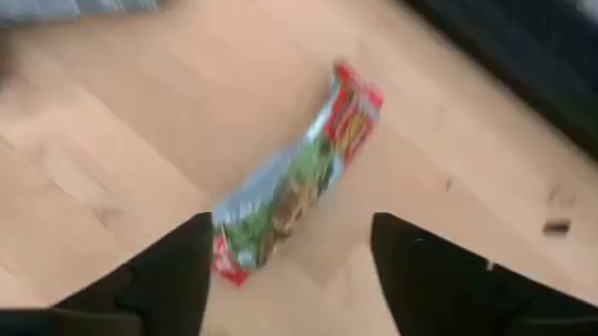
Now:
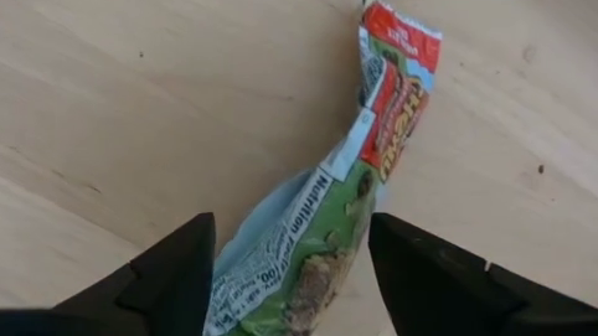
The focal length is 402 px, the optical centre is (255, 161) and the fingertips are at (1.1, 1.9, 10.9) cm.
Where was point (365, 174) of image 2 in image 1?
[325, 142]
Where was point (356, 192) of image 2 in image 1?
[319, 150]
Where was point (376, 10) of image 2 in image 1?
[345, 66]
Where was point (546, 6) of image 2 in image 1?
[452, 87]
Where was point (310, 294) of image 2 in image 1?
[286, 201]
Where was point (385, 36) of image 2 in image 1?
[348, 80]
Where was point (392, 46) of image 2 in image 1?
[352, 86]
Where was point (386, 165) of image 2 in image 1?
[343, 146]
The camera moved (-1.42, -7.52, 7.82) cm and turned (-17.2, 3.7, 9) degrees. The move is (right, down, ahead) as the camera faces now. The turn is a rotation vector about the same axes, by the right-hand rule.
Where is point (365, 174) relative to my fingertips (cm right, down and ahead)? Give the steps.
Match in image 1: (325, 142)
Lens distortion: small
With the camera's turn undone = (325, 142) rotated by (17.2, -3.7, -9) degrees = (288, 7)
Shift in y = 7 - 174 = -167 px
Pixels from centre = 7 - 161 = -154 px
Depth = (focal length * move down - pixels from centre * move ahead) / shift = (402 * (-7.52) - (-154) * 7.82) / (-167) = (-3023.04 - (-1204.28)) / (-167) = -1818.76 / (-167) = 10.9 cm
Right of the camera = (x - centre x) * depth / focal length = (365 - 255) * 10.9 / 402 = 3.0 cm
Down from the camera = (y - centre y) * depth / focal length = (174 - 161) * 10.9 / 402 = 0.4 cm
From the fingertips = (right, down, depth) - fingertips = (3.0, 0.4, 10.9) - (1.1, 1.9, 10.9) = (1.9, -1.5, 0.0) cm
Is that point where the fingertips would close? maybe
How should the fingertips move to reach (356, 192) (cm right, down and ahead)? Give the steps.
Match in image 1: (319, 150)
Lens distortion: small
With the camera's turn undone = (319, 150) rotated by (17.2, -3.7, -9) degrees = (283, 17)
Shift in y = 17 - 192 = -175 px
Pixels from centre = 17 - 161 = -144 px
Depth = (focal length * move down - pixels from centre * move ahead) / shift = (402 * (-7.52) - (-144) * 7.82) / (-175) = (-3023.04 - (-1126.08)) / (-175) = -1896.96 / (-175) = 10.8 cm
Right of the camera = (x - centre x) * depth / focal length = (356 - 255) * 10.8 / 402 = 2.7 cm
Down from the camera = (y - centre y) * depth / focal length = (192 - 161) * 10.8 / 402 = 0.8 cm
From the fingertips = (right, down, depth) - fingertips = (2.7, 0.8, 10.8) - (1.1, 1.9, 10.9) = (1.6, -1.1, -0.1) cm
Is that point where the fingertips would close? yes
